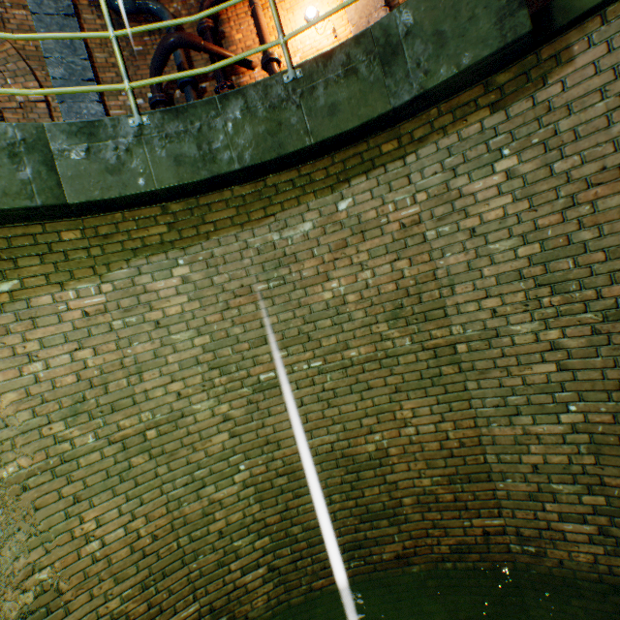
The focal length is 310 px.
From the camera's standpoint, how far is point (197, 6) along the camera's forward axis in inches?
242

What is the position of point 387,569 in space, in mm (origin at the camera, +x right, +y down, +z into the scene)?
(821, 2761, 3303)

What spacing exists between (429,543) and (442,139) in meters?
3.98

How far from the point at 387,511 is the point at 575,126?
3777 mm

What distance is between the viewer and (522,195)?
2529 millimetres

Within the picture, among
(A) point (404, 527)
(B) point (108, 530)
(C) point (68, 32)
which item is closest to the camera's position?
(B) point (108, 530)

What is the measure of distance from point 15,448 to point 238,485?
193cm

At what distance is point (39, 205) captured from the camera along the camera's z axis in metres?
2.51

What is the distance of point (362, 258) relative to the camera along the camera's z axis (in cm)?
310

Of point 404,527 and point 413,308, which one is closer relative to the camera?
point 413,308

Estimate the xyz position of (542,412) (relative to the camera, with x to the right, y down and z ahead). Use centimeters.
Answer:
(203, 89, 271)

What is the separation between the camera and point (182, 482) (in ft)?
10.0

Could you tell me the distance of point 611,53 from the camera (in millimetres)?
2088

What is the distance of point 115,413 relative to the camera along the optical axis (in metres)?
2.89

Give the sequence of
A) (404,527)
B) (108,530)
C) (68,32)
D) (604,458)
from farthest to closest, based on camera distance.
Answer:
(68,32) → (404,527) → (108,530) → (604,458)

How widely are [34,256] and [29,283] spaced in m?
0.24

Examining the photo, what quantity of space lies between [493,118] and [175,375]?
3.64 meters

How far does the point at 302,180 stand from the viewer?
3.14 metres

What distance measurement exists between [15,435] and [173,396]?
1208mm

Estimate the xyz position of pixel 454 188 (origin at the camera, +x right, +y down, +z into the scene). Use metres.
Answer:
(1.28, -1.07, 2.74)

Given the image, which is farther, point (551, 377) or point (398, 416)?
point (398, 416)

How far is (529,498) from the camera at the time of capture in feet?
9.39

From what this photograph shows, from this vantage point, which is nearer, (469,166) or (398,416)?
(469,166)
